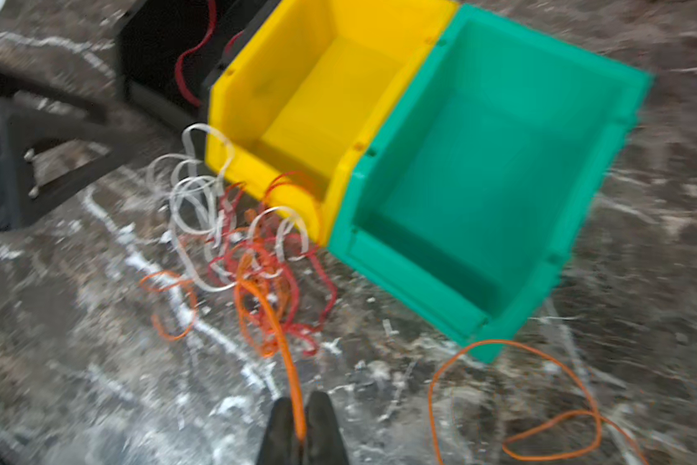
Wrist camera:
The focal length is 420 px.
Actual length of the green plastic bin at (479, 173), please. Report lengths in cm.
18.2
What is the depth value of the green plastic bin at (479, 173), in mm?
319
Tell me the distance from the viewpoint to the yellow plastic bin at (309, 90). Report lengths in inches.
14.9
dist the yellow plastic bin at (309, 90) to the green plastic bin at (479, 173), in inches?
6.2
